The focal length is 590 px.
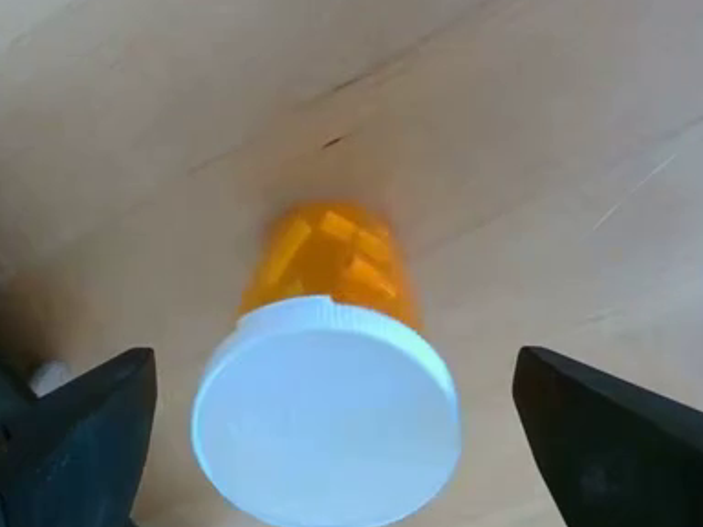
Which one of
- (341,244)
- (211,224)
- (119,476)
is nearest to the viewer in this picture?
(119,476)

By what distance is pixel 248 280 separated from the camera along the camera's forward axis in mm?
161

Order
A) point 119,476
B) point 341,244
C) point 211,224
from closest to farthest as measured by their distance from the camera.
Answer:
1. point 119,476
2. point 341,244
3. point 211,224

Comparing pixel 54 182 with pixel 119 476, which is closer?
pixel 119 476

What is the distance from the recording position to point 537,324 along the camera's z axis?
0.553ft

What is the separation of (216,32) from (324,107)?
1.19 inches

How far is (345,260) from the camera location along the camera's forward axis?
12.5 cm

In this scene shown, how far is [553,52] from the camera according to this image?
13.8 centimetres

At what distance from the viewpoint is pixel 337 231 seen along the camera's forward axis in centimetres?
14.0

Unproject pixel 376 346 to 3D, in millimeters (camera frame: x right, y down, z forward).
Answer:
(3, 12, 87)

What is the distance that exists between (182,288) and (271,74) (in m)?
0.06

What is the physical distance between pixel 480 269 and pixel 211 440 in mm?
93

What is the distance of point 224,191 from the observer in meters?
0.15

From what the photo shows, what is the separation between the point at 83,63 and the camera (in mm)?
135

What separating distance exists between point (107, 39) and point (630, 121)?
123mm

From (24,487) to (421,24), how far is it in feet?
0.39

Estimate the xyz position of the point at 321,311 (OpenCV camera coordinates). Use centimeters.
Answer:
(-0.5, 0.7, 8.9)

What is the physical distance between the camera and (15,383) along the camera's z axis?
14.5cm

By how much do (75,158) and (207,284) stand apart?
48mm

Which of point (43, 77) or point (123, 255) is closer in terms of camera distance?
point (43, 77)

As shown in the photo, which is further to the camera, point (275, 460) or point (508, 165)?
point (508, 165)

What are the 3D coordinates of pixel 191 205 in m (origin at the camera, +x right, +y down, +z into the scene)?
(-0.042, -0.015, 0.151)

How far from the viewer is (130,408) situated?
93 millimetres
